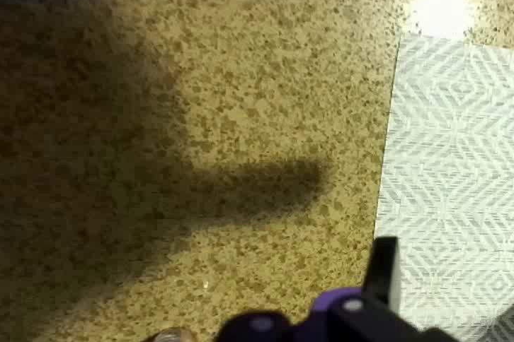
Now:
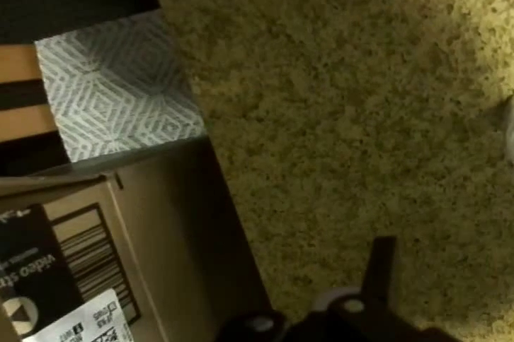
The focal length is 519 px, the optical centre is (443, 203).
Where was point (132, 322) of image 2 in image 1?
out of view
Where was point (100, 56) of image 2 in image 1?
out of view
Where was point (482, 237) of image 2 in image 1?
out of view
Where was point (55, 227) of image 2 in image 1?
out of view
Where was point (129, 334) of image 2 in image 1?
out of view
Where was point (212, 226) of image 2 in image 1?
out of view
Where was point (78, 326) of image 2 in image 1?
out of view
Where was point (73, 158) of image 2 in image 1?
out of view
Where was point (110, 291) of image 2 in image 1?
out of view
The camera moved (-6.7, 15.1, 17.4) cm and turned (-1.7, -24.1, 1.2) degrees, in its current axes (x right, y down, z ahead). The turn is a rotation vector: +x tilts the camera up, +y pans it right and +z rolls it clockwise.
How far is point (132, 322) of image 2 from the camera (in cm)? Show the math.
Same point in image 1: out of view, so can't triangulate
Depth by eye: about 31.5 cm
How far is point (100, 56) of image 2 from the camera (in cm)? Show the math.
Same point in image 1: out of view, so can't triangulate
Depth by eye: about 48.7 cm
